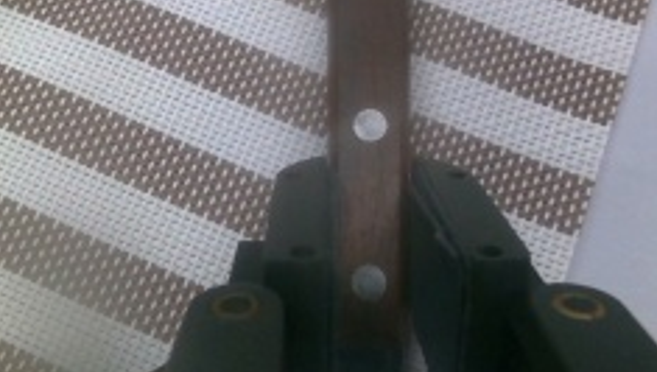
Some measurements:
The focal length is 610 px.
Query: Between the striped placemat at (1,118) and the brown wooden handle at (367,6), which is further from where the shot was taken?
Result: The striped placemat is further.
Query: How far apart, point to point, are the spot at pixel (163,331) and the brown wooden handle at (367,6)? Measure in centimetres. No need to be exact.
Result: ~6 centimetres
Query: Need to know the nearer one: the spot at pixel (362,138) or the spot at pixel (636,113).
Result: The spot at pixel (362,138) sits closer.
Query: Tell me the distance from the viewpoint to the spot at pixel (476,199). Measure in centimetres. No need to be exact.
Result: It's about 8 centimetres away.
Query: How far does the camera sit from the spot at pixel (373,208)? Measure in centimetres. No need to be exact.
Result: About 9 centimetres from the camera.
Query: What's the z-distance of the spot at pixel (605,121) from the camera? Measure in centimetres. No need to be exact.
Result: 12 centimetres from the camera.
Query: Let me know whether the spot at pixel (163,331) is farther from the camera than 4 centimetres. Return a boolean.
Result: True
